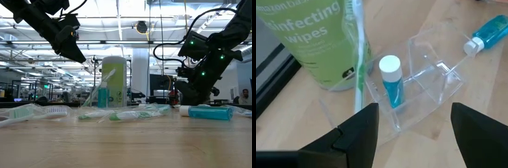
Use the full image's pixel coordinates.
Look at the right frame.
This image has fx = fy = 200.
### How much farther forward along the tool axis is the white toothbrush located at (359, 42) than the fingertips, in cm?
around 10.0 cm

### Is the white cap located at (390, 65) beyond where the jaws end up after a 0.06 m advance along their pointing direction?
yes

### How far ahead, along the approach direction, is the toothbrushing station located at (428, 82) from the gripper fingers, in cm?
around 17.5 cm

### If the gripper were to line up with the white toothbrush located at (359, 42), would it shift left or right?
left

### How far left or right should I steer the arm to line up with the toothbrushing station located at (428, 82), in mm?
37 mm right

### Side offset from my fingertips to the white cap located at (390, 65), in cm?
1.5 cm left

